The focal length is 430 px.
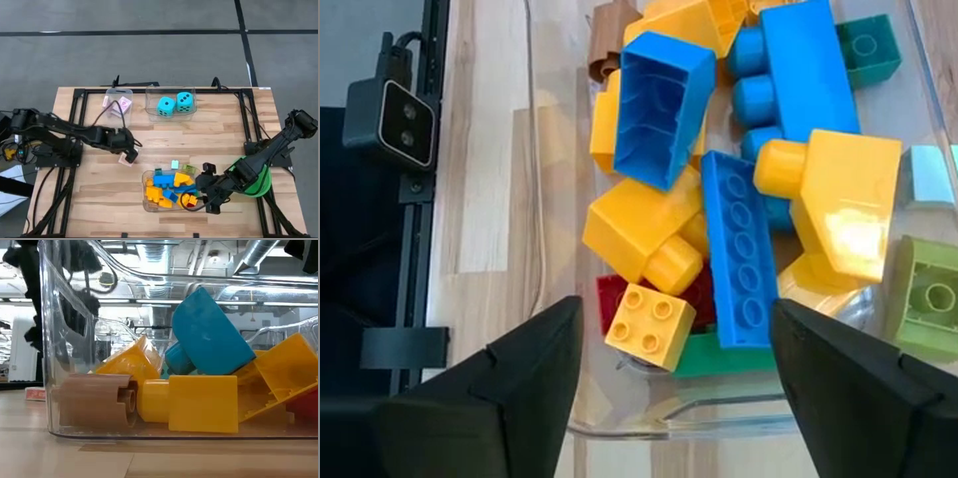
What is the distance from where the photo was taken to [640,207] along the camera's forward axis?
21.7 centimetres

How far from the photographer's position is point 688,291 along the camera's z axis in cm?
23.1

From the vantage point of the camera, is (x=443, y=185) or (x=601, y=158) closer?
(x=601, y=158)

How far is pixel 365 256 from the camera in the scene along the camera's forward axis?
0.544 m

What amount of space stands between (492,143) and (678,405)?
0.207m

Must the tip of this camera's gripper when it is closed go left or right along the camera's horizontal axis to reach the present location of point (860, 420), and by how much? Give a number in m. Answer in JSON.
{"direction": "right", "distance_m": 0.026}

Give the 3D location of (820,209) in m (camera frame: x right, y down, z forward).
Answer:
(0.076, -0.012, 0.182)

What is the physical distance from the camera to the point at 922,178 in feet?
0.761

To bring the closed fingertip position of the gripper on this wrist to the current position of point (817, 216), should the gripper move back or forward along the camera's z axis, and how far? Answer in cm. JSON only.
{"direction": "forward", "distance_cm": 7.2}

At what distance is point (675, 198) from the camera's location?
0.221 m

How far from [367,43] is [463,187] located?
1453 millimetres

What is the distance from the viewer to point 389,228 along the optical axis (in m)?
0.546

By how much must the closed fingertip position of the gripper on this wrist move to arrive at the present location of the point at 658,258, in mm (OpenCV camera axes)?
(-1, -10, 100)

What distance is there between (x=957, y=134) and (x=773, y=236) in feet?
0.404

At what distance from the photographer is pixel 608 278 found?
0.781 feet

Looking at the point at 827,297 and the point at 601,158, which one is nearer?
the point at 827,297

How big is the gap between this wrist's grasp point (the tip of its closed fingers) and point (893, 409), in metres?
0.054

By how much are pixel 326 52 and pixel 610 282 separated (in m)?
1.664

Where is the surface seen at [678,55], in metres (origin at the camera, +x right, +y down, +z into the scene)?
(0.016, -0.075, 0.177)

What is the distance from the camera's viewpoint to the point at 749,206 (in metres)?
0.212

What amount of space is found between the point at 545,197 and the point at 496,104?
81 millimetres

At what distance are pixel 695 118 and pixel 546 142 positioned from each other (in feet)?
0.399

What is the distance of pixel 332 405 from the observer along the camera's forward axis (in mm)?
35

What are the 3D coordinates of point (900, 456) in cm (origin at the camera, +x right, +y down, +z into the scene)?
(3.8, 3.1, 6.1)

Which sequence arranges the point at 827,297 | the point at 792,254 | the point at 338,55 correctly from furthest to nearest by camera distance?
the point at 338,55 → the point at 792,254 → the point at 827,297

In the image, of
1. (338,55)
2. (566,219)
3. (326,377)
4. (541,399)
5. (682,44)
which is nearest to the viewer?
(541,399)
